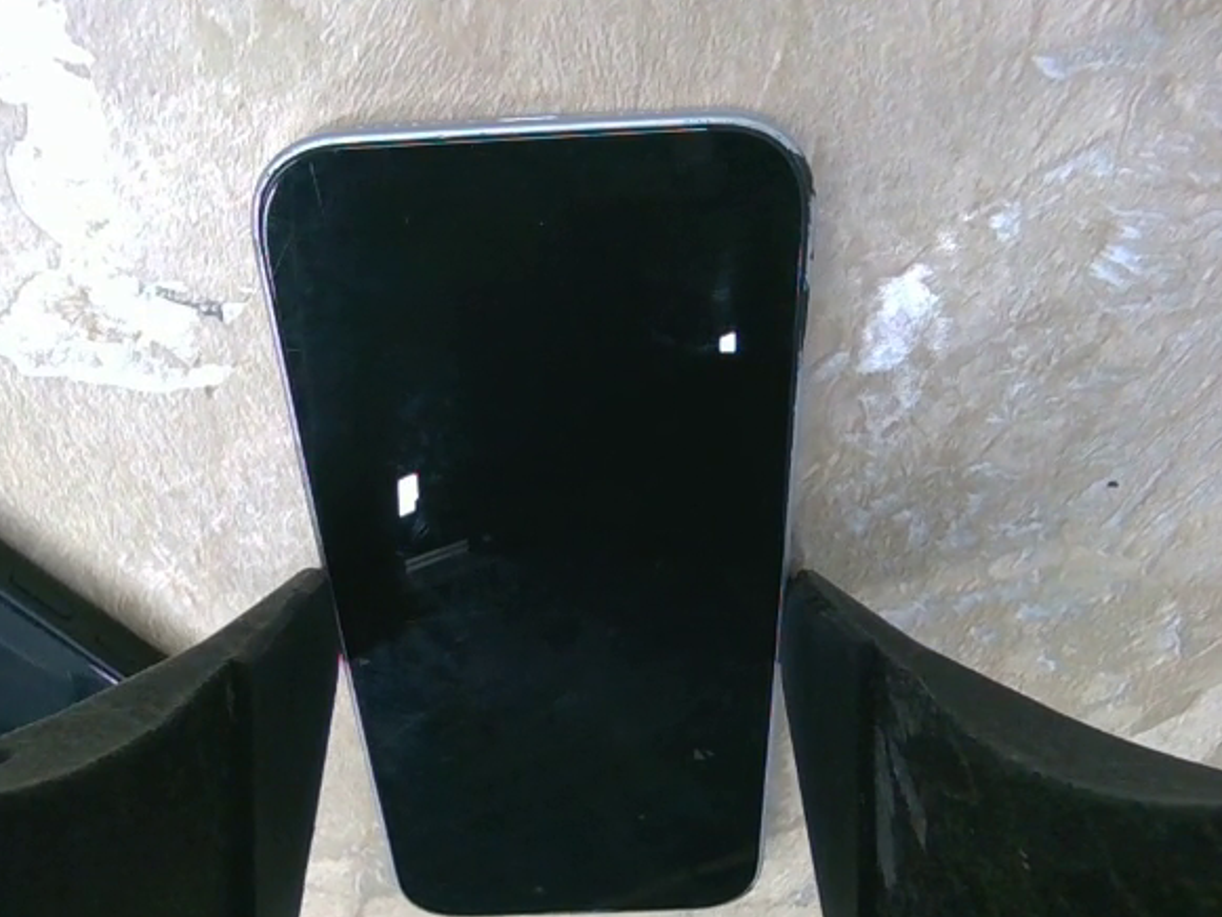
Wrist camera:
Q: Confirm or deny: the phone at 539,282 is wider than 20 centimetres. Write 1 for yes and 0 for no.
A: 0
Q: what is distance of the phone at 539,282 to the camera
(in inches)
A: 4.7 inches
